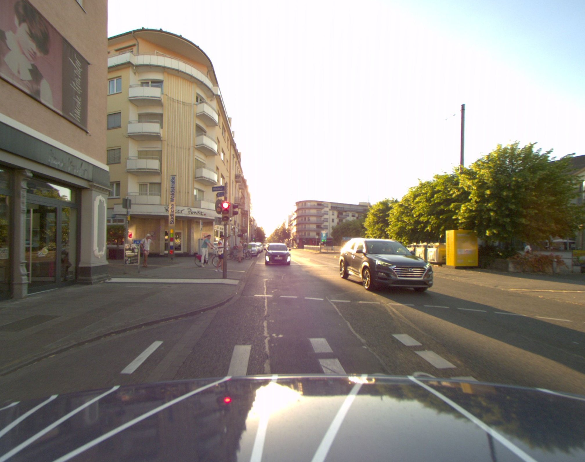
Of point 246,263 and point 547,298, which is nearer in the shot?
point 547,298

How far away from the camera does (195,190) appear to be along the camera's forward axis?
1024 inches

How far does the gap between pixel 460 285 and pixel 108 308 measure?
13.0 m

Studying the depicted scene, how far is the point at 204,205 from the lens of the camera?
81.0 ft

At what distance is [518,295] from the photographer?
9.89 meters

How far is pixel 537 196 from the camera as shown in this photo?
1656cm

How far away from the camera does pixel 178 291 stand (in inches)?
324

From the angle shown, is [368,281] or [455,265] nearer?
[368,281]

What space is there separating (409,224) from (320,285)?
18.1 metres

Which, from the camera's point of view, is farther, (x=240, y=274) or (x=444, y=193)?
(x=444, y=193)

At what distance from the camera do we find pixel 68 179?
7.02 m

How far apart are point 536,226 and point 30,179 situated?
20525 mm

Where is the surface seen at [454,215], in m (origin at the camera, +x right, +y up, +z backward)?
(10.66, 1.00, -18.50)

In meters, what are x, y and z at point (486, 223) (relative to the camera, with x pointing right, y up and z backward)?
(10.84, 0.36, -15.78)

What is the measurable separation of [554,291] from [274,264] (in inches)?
548

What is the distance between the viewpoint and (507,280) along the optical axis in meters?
13.2

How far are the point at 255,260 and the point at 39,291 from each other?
52.7 ft

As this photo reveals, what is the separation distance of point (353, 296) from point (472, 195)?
1251 cm

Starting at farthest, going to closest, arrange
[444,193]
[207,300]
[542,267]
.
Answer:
[444,193] > [542,267] > [207,300]

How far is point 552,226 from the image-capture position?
45.7 ft

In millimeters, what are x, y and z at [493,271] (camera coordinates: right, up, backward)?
(11795, -2447, -16414)

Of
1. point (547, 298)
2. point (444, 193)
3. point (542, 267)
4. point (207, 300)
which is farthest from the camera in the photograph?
point (444, 193)

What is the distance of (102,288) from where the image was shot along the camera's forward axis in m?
7.86
